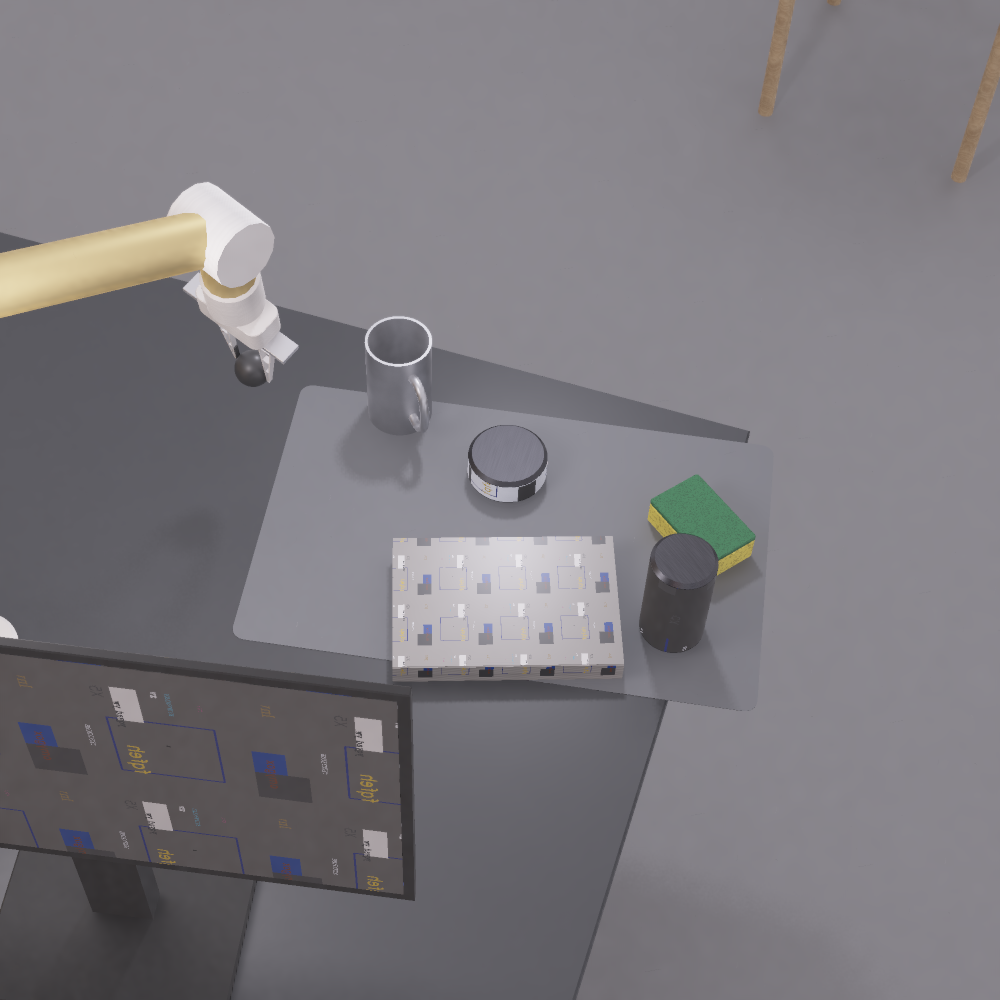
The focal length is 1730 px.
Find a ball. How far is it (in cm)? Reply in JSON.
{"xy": [250, 369], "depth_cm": 173.0}
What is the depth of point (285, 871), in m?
1.40
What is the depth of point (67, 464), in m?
1.85
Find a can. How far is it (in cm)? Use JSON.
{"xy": [507, 463], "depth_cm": 182.8}
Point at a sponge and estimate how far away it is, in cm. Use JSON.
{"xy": [702, 520], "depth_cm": 179.0}
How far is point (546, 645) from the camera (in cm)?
170.4
